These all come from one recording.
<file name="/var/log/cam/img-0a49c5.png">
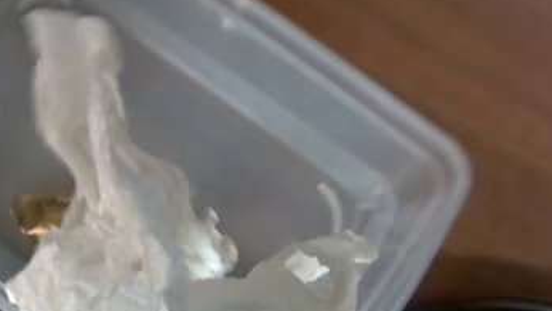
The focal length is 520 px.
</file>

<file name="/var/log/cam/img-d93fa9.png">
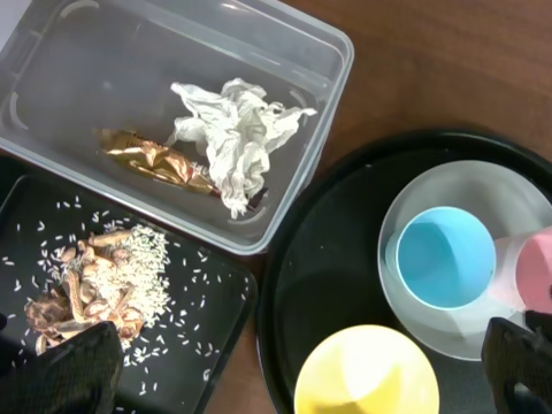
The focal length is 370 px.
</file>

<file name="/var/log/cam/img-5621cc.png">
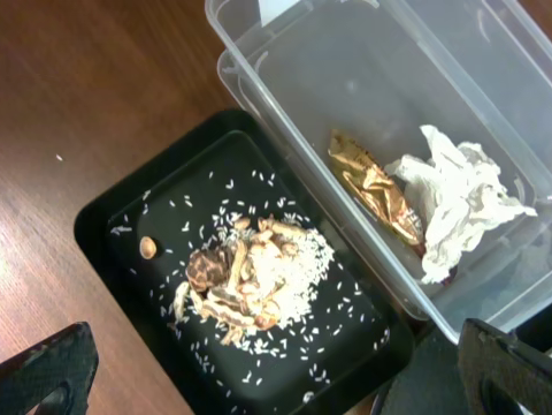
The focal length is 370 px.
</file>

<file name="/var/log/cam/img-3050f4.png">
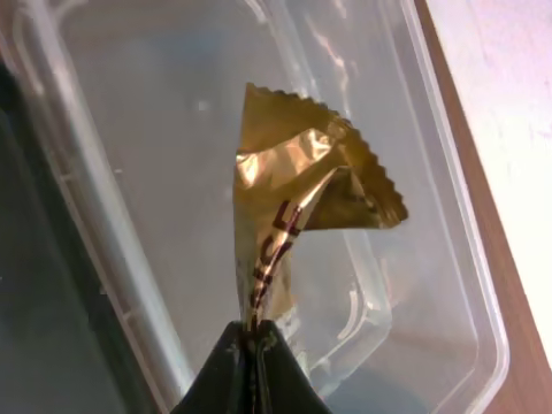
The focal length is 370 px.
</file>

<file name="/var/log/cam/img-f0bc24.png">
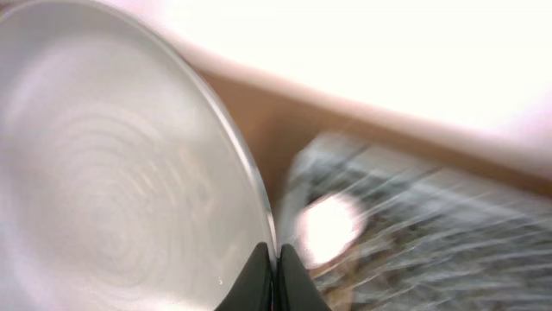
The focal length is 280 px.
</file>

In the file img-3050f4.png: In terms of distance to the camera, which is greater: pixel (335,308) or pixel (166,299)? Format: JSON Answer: {"estimate": "pixel (335,308)"}
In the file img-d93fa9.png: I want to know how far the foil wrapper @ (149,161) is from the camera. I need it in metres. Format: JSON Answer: {"estimate_m": 0.352}
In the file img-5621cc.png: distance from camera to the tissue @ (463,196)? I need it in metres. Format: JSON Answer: {"estimate_m": 0.312}
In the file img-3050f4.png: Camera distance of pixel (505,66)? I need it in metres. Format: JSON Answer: {"estimate_m": 0.372}
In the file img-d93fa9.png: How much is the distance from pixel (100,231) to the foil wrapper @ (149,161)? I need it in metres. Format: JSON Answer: {"estimate_m": 0.085}
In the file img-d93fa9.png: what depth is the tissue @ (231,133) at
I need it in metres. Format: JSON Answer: {"estimate_m": 0.332}
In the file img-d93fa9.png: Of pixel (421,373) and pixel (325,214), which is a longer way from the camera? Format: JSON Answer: {"estimate": "pixel (325,214)"}
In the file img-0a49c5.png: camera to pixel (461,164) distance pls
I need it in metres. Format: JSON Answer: {"estimate_m": 0.255}
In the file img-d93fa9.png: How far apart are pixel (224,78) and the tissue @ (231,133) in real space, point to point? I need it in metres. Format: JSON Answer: {"estimate_m": 0.084}
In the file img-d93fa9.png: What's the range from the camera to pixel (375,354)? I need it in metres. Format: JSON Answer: {"estimate_m": 0.335}
